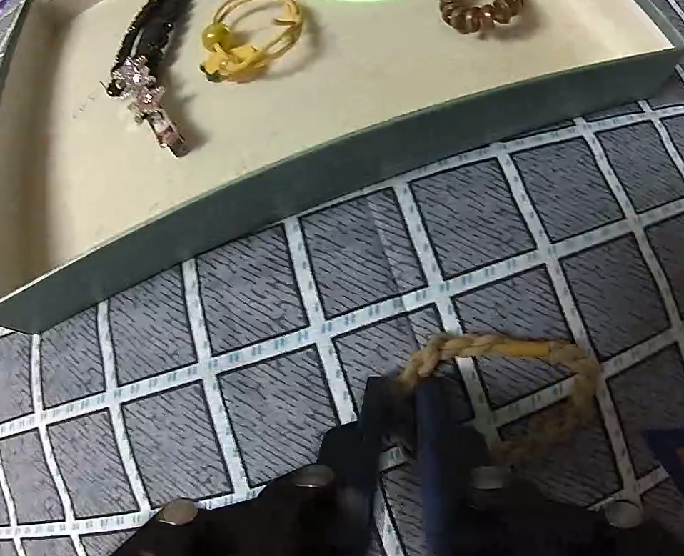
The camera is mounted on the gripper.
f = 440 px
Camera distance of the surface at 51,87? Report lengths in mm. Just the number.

190

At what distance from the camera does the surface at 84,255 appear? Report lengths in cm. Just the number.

12

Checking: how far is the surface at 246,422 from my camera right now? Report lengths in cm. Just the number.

13

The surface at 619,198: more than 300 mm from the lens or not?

nope

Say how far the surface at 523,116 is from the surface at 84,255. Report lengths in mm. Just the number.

152

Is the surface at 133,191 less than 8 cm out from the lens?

nope

